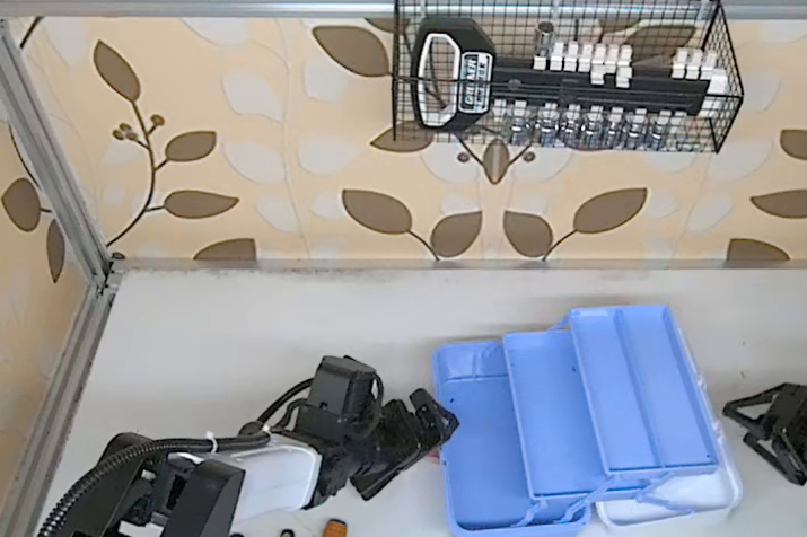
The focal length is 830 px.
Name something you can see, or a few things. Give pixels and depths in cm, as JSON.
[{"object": "black socket set holder", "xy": [568, 93], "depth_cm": 85.2}]
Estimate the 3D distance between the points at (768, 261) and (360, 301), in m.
0.618
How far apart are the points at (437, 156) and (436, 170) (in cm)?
2.8
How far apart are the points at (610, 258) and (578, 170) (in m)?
0.172
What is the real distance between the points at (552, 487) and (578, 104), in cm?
40.8
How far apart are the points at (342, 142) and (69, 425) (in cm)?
51.4
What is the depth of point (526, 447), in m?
0.915
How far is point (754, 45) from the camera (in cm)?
99.3
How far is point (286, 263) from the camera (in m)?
1.246
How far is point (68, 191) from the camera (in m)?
1.146
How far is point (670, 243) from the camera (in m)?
1.241
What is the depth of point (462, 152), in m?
1.113
